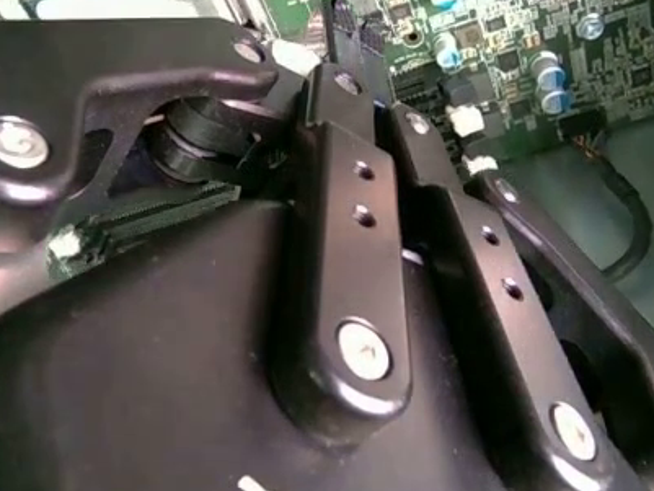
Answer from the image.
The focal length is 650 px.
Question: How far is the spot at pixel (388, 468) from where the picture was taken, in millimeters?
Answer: 70 mm.

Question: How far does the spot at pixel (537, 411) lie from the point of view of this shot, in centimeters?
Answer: 7.6 cm.

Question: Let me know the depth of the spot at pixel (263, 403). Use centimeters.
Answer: 6.7 cm.

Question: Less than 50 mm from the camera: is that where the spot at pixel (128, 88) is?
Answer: No.

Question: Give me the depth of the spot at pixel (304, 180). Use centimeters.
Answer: 9.7 cm.

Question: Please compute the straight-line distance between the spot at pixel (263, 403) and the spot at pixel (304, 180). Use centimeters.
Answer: 3.9 cm.

